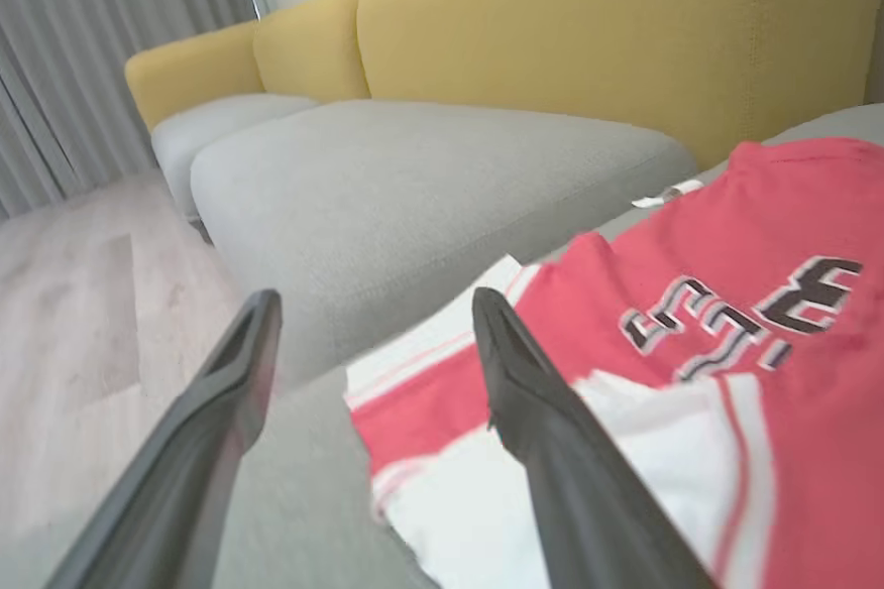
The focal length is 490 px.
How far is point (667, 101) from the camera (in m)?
0.67
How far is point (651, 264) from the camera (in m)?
0.30
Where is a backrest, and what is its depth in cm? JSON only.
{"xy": [658, 4], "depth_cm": 62.8}
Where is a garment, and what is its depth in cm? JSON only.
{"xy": [814, 284], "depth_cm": 24.6}
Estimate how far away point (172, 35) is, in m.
3.02
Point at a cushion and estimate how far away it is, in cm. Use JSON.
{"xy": [178, 148], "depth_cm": 156.0}
